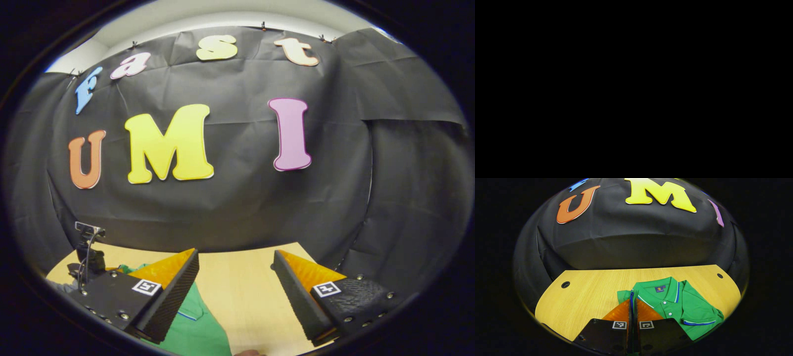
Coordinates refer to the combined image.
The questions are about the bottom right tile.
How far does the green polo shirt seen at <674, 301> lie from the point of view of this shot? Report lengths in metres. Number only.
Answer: 0.175
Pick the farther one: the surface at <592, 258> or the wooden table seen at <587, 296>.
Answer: surface at <592, 258>
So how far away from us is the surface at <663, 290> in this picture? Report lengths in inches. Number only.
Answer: 8.6
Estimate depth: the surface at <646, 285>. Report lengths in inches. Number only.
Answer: 9.7
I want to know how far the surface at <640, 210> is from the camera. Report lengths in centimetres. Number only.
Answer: 21.8
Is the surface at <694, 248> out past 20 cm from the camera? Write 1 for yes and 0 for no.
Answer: 1
